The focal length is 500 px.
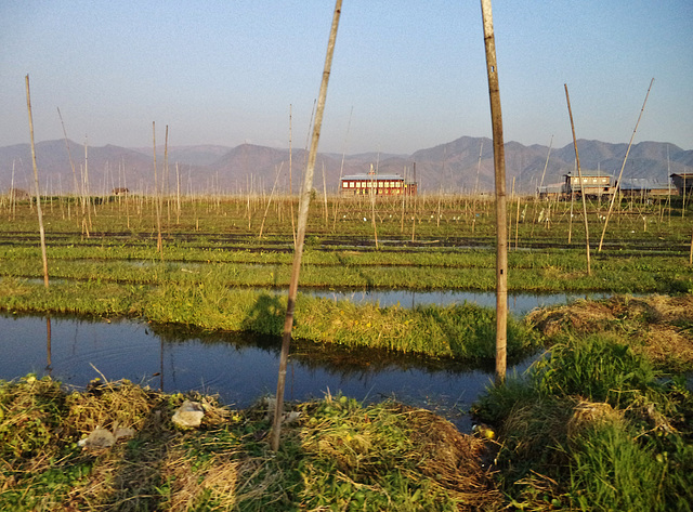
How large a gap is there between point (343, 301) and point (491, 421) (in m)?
4.24

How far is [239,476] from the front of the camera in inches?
142

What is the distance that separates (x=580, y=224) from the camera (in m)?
31.6

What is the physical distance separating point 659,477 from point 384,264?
1327 centimetres

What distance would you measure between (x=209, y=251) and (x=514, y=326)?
12.3 m

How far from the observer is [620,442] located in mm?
3602

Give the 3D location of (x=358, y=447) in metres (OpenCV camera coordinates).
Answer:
(0.10, 1.58, 4.11)

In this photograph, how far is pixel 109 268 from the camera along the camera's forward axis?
14398 millimetres

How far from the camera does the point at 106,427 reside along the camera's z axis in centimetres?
455

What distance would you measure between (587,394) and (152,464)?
13.3 feet

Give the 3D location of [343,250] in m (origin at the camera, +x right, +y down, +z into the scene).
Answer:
(-0.11, -0.21, 19.33)

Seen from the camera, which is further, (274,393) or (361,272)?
(361,272)

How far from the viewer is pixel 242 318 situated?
934 cm

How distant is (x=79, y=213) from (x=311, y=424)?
38.7 meters

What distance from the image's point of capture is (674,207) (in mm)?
37531

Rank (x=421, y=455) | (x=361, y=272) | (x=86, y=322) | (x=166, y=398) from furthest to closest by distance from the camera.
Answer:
(x=361, y=272)
(x=86, y=322)
(x=166, y=398)
(x=421, y=455)

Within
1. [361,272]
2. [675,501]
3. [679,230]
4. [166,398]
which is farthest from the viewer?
[679,230]

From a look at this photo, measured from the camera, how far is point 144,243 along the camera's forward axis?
67.5 feet

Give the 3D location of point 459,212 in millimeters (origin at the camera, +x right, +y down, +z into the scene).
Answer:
(9446, -3616, 41594)

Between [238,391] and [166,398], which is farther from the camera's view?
[238,391]

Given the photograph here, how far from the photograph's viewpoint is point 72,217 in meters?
35.9

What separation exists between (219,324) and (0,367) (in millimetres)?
3403

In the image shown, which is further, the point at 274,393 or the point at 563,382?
the point at 274,393
